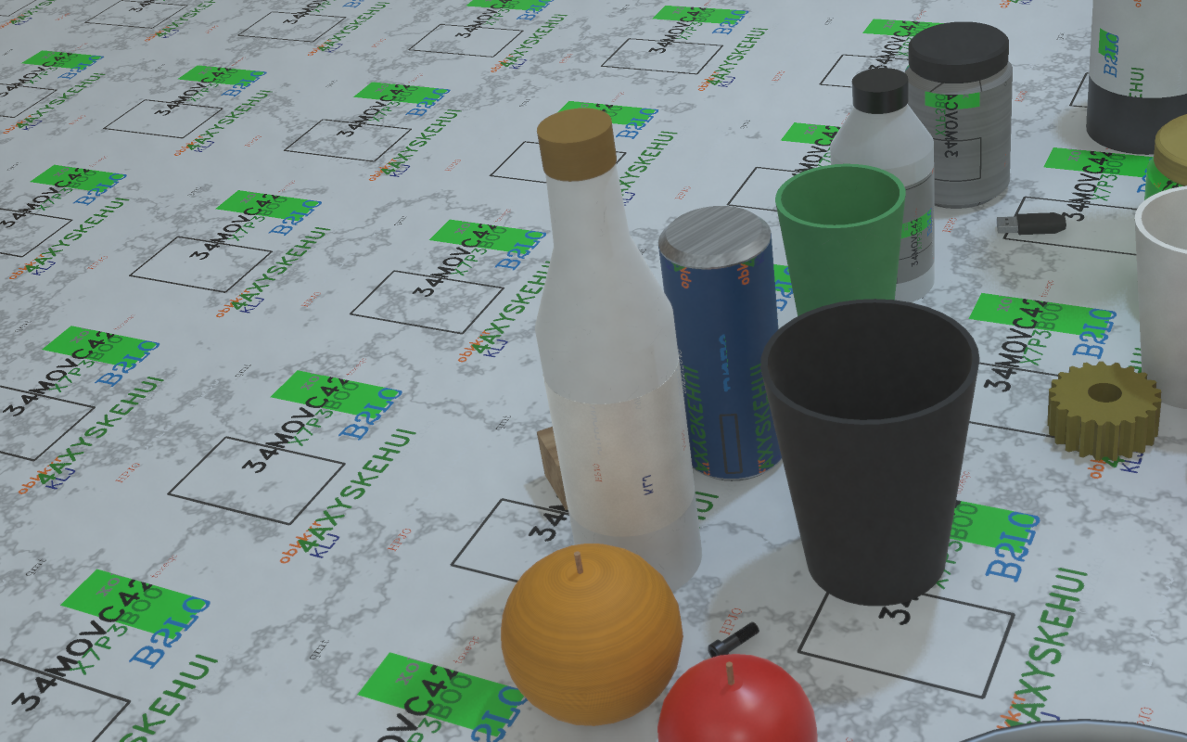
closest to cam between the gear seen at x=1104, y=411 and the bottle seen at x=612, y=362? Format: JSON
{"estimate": "bottle"}
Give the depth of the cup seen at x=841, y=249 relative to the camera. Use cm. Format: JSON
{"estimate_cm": 79.1}
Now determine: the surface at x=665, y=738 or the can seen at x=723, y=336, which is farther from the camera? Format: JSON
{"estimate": "can seen at x=723, y=336"}
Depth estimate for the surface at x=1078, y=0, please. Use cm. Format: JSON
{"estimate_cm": 119.7}
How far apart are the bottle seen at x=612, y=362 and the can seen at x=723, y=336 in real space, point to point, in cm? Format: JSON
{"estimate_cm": 9.9}
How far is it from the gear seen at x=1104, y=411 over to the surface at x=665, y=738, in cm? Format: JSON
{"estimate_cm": 29.6}
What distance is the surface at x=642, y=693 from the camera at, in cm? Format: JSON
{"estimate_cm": 63.3}
